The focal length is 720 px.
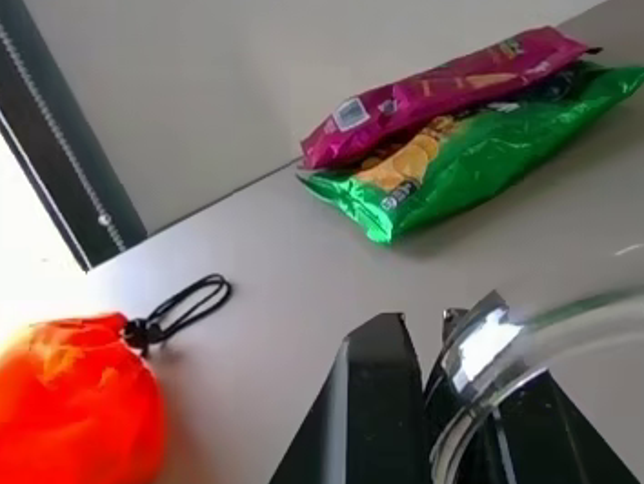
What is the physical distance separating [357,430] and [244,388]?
263mm

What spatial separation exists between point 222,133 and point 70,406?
427mm

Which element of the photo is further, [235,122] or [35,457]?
[235,122]

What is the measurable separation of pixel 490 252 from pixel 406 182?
0.219 ft

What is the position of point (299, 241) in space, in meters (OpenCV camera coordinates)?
(-0.013, 0.000, 0.425)

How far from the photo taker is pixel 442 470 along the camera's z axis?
0.073 m

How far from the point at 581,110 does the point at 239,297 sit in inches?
8.75

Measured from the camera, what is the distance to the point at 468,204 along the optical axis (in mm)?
394

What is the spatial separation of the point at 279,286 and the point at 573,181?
0.556ft

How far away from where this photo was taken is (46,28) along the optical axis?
23.64 inches

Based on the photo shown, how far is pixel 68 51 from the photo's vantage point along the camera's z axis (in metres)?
0.608

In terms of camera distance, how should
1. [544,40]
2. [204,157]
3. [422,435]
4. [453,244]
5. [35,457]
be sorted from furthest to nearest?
[204,157], [544,40], [453,244], [35,457], [422,435]

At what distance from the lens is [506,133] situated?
406 millimetres

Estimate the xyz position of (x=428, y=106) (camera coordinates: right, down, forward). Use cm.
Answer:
(6.7, -8.4, 44.8)

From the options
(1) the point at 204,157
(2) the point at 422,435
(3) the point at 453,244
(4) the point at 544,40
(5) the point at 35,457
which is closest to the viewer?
(2) the point at 422,435

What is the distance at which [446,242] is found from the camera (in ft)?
1.221

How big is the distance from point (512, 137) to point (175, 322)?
213mm

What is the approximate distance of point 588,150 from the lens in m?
0.411

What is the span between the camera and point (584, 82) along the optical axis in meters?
0.437

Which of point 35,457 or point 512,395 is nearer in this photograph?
point 512,395

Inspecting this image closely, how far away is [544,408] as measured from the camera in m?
0.071

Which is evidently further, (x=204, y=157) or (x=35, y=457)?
(x=204, y=157)

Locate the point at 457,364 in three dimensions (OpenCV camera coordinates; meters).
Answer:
(0.015, 0.014, 0.078)
